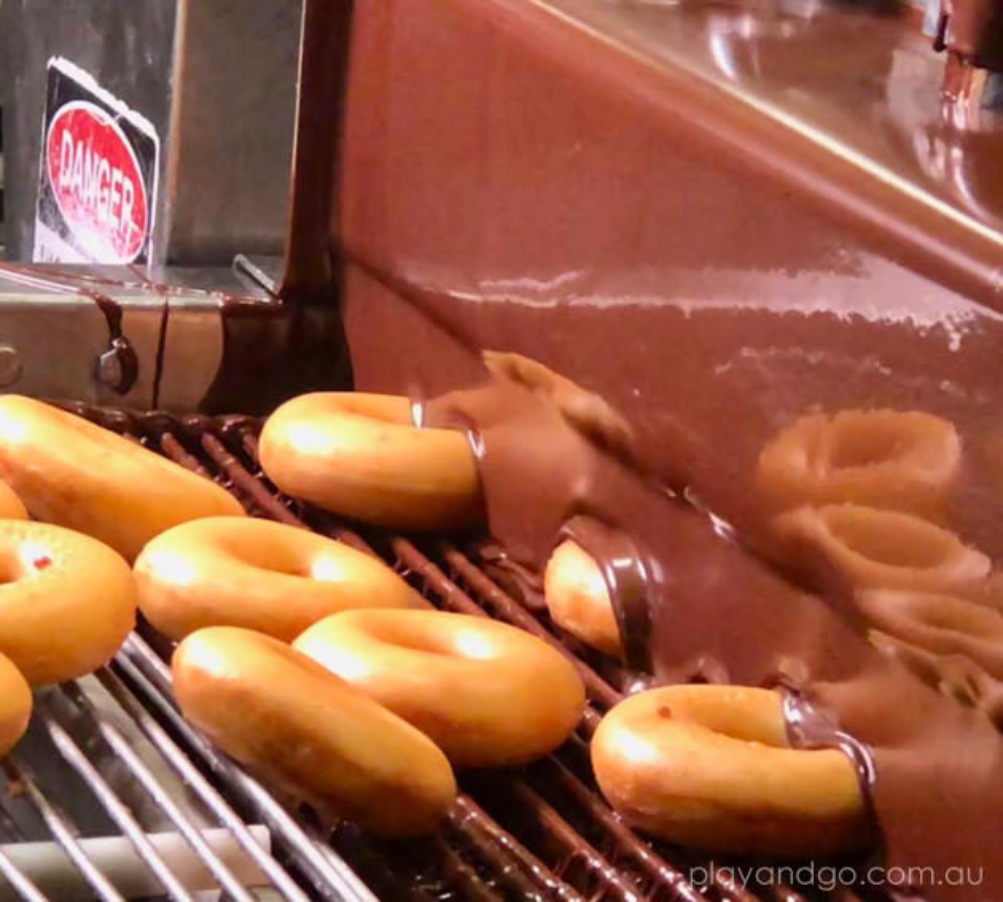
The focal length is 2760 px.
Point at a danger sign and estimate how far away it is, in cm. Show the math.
Pixel: (93, 175)
Edges: (85, 73), (101, 261)
Size in pixels = sqrt((101 - 85)^2 + (261 - 73)^2) = 189 px
Real size ≈ 8.4 cm
Depth = focal length * real size / size in pixels = 2760 * 8.4 / 189 = 122.7 cm
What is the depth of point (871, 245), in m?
0.74
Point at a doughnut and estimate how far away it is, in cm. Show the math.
Pixel: (456, 680)
Edges: (306, 632), (577, 721)
Size in pixels = sqrt((577 - 306)^2 + (721 - 632)^2) = 285 px
Real size ≈ 8.2 cm
Depth = focal length * real size / size in pixels = 2760 * 8.2 / 285 = 79.4 cm
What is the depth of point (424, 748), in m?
0.77
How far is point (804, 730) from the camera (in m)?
0.79
